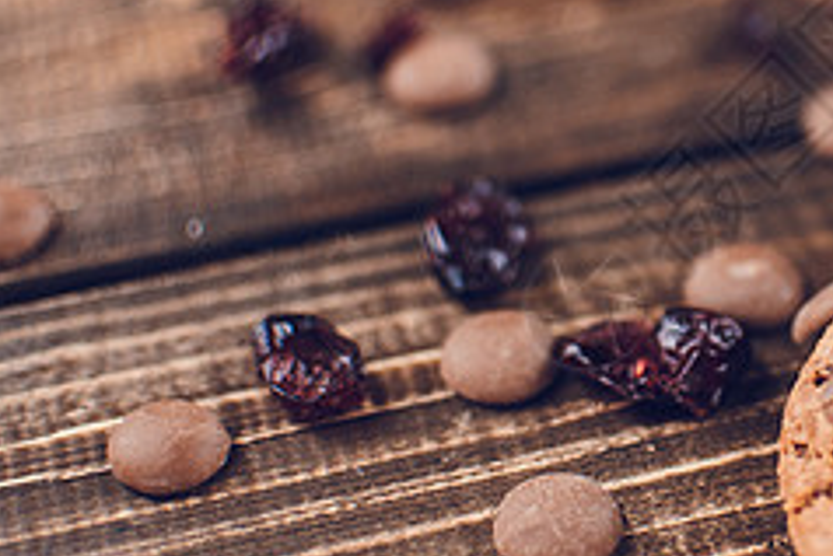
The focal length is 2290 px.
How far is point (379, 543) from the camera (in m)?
0.19
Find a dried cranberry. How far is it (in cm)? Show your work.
Position in the image: (663, 358)
Edges: (554, 354), (747, 361)
Size in the image = sqrt((747 - 554)**2 + (361 - 354)**2) = 193 px
Real size ~ 1.7 cm
Depth = focal length * real size / size in the image = 2290 * 1.7 / 193 = 20.2 cm
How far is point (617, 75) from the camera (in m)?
0.23
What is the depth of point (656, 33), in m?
0.24
